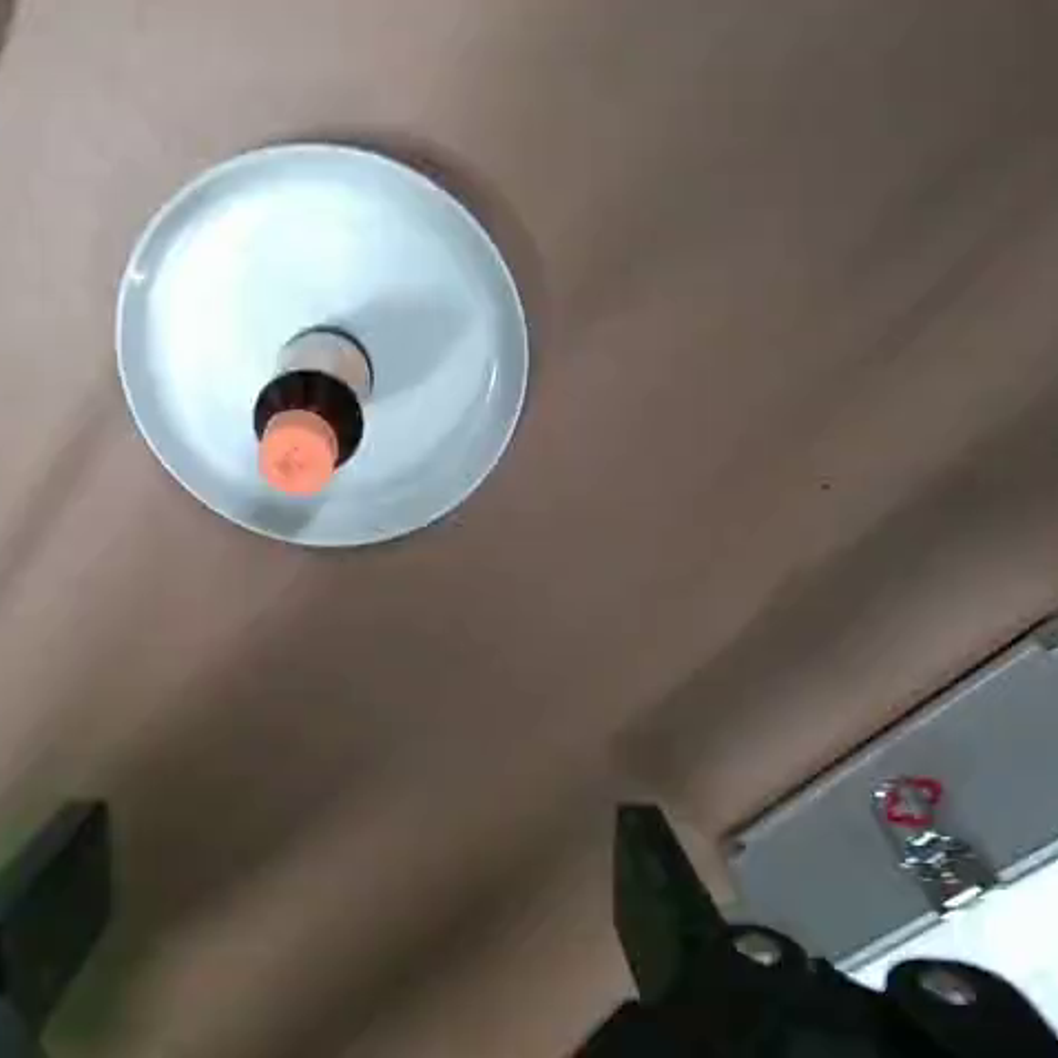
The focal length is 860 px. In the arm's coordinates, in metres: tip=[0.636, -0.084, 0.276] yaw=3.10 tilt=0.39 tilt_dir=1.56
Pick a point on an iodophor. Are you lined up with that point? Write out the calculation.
Iodophor: at (304, 428)
Spot straight below the gripper: (395, 352)
Error right in the picture ~ -0.031 m
Error up in the picture ~ 0.002 m
Picture right, in the arm's axes = (cos(yaw), sin(yaw)) = (cos(3.10), sin(3.10)) = (-0.999, 0.042)
Picture up, in the arm's axes = (-sin(yaw), cos(yaw)) = (-0.042, -0.999)
Move = error right * picture right + error up * picture up = -0.031 * (-0.999, 0.042) + 0.002 * (-0.042, -0.999) = (0.031, -0.003) m
Goal = tip + move = (0.636, -0.084) + (0.031, -0.003) = (0.667, -0.087) m
Length of the move = sqrt(0.031**2 + (-0.003)**2) = 0.031 m
Lined up (within 0.02 m)? 0.031 >= 0.02, so no
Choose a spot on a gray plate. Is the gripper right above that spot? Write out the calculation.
Gray plate: at (432, 284)
Spot straight below the gripper: (395, 352)
Error right in the picture ~ 0.018 m
Error up in the picture ~ 0.032 m
Picture right, in the arm's axes = (cos(yaw), sin(yaw)) = (cos(3.10), sin(3.10)) = (-0.999, 0.042)
Picture up, in the arm's axes = (-sin(yaw), cos(yaw)) = (-0.042, -0.999)
Move = error right * picture right + error up * picture up = 0.018 * (-0.999, 0.042) + 0.032 * (-0.042, -0.999) = (-0.019, -0.031) m
Goal = tip + move = (0.636, -0.084) + (-0.019, -0.031) = (0.617, -0.115) m
Length of the move = sqrt((-0.019)**2 + (-0.031)**2) = 0.036 m
Lined up (within 0.02 m)? 0.036 >= 0.02, so no
